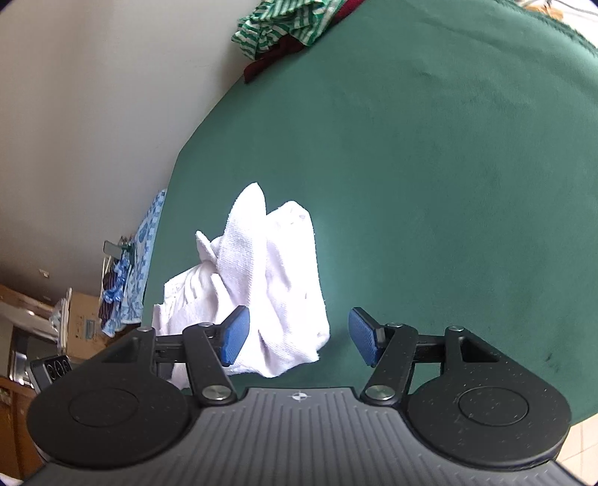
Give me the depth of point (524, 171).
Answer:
about 11.9 cm
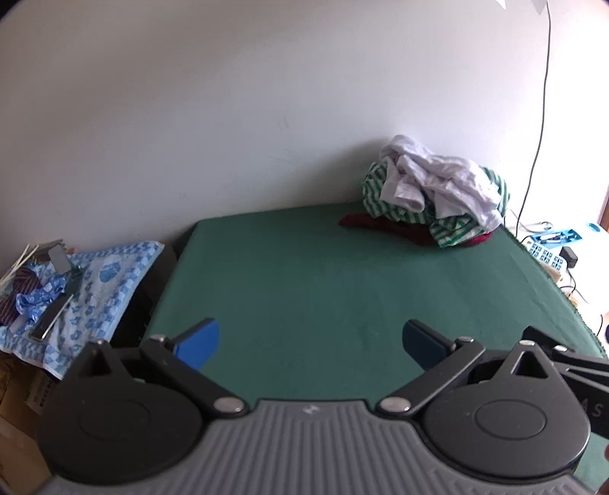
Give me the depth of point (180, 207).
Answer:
about 71.7 cm
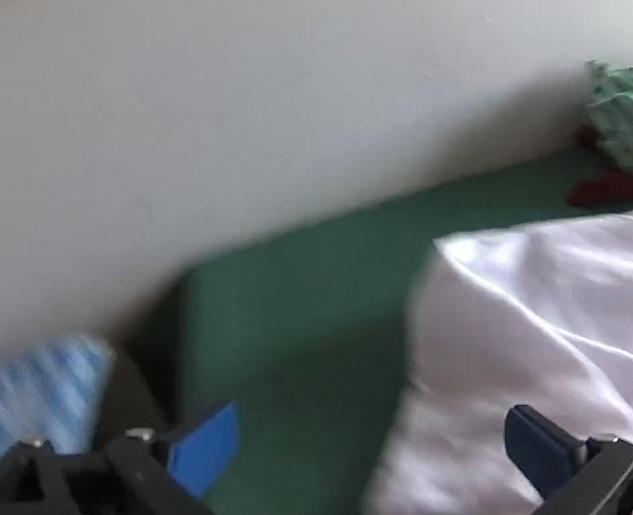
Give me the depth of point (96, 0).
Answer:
about 37.1 cm
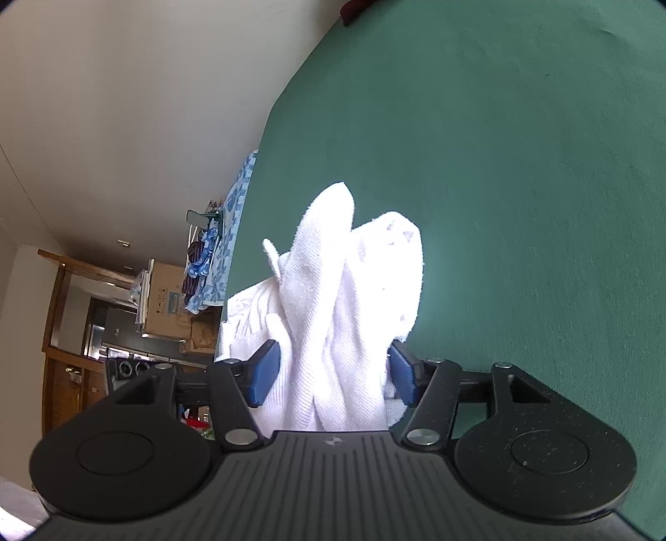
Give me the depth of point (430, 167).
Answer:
about 19.0 cm
